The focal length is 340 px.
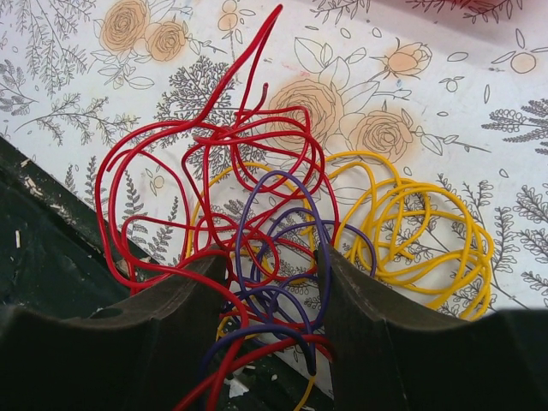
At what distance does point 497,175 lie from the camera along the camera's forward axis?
139 mm

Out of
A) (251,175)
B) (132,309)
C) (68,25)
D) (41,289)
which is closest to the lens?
(132,309)

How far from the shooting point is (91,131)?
220 mm

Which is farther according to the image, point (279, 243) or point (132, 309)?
point (279, 243)

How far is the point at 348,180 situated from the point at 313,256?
0.039m

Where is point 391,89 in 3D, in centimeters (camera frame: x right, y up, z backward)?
(5.6, 5.7, -15.8)

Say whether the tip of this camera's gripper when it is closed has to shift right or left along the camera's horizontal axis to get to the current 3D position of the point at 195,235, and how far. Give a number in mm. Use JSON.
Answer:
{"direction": "left", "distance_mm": 41}

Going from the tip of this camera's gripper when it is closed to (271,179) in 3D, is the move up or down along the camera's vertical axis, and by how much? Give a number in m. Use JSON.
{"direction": "up", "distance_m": 0.034}

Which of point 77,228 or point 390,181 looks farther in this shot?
point 77,228

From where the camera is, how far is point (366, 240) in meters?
0.151

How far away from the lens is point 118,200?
0.669ft

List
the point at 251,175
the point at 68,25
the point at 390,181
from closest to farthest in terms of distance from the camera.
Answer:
the point at 390,181
the point at 251,175
the point at 68,25

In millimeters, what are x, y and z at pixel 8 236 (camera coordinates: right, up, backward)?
(-190, -20, -238)

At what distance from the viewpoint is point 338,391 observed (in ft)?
0.336

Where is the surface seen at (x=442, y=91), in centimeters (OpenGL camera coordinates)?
(7.6, 5.3, -15.1)

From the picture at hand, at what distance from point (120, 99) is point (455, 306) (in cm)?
22.0

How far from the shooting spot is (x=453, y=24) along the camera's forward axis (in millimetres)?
153

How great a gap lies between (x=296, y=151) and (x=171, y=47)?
11.0cm

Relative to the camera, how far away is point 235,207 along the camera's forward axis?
177mm

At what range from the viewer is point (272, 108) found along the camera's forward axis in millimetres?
178

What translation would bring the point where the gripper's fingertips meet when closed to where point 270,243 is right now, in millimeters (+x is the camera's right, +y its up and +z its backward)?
(-1, 2, -15)

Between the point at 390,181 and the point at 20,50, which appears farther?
the point at 20,50

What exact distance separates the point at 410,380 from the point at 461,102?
0.439ft

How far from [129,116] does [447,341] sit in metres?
0.216

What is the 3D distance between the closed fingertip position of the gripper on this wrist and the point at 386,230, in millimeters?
53

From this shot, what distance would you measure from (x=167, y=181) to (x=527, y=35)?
7.36 inches

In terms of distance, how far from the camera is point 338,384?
0.102m
